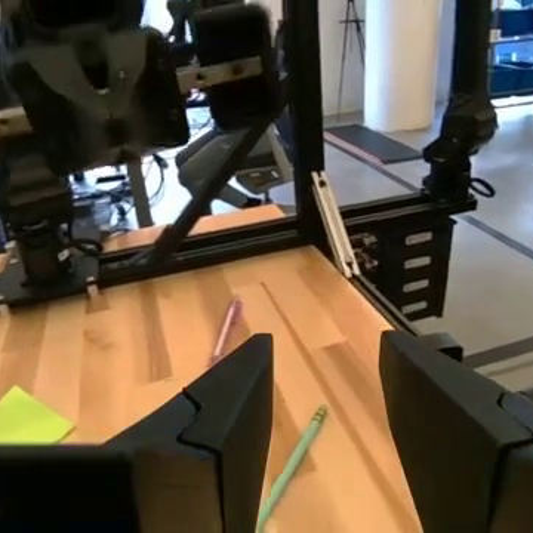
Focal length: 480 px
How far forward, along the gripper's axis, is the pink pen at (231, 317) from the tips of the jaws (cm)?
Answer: ~39.6cm.
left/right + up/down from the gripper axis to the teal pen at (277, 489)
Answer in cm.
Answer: Left 1.7cm, down 20.8cm.
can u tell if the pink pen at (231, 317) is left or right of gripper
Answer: Left.
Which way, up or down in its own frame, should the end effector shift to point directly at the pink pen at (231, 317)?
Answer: Down.
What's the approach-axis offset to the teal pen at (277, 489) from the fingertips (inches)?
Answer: ~6.8in.
